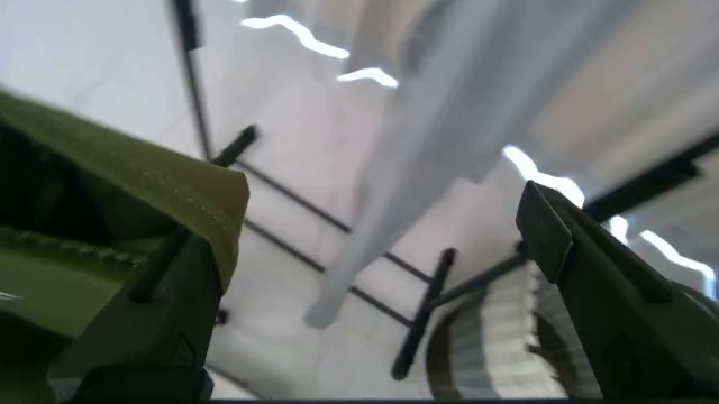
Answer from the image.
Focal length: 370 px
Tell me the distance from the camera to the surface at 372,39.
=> ~126.3 cm
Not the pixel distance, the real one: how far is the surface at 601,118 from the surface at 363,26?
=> ~83.0 cm
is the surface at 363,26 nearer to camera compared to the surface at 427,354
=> no
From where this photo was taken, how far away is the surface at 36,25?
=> ~111.5 cm
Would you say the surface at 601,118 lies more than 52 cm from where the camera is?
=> yes
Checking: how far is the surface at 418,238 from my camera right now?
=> ~113.4 cm
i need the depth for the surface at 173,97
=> ~113.4 cm
